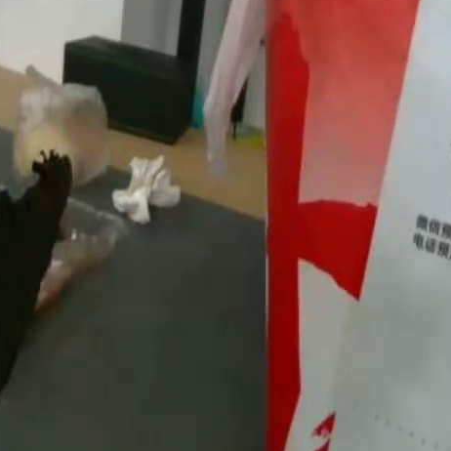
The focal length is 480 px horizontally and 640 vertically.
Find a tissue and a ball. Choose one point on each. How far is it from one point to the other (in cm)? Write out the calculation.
Tissue: pixel (145, 188), depth ≈ 54.4 cm
Ball: pixel (61, 124), depth ≈ 53.8 cm
Offset in the image plane ≈ 11.0 cm
Depth offset = 54.4 - 53.8 = 0.6 cm
Straight-line distance = sqrt(offset in the image plane^2 + depth offset^2) = sqrt(11.0^2 + 0.6^2) = 11.0 cm
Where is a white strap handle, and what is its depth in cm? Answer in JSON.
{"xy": [242, 30], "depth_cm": 25.6}
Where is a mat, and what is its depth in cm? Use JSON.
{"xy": [150, 329], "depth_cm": 39.4}
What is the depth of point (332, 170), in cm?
20.7
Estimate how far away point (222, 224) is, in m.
0.571
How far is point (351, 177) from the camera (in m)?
0.199
